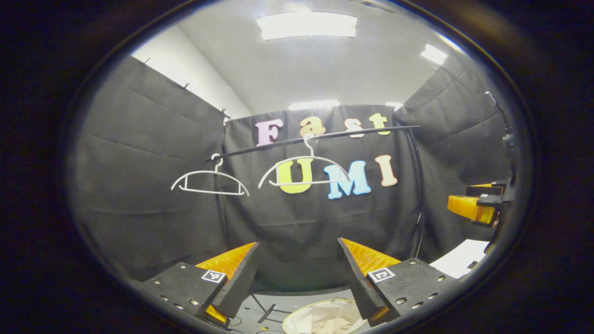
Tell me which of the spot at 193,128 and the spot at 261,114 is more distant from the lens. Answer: The spot at 261,114.
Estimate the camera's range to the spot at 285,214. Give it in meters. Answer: About 1.102 m.
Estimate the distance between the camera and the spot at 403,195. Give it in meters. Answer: About 0.952 m.
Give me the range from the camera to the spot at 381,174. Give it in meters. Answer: About 1.071 m.
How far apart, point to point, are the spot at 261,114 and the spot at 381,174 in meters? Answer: About 1.326 m.
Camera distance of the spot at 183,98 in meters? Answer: About 0.816 m.
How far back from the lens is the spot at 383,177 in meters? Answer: About 1.052 m.
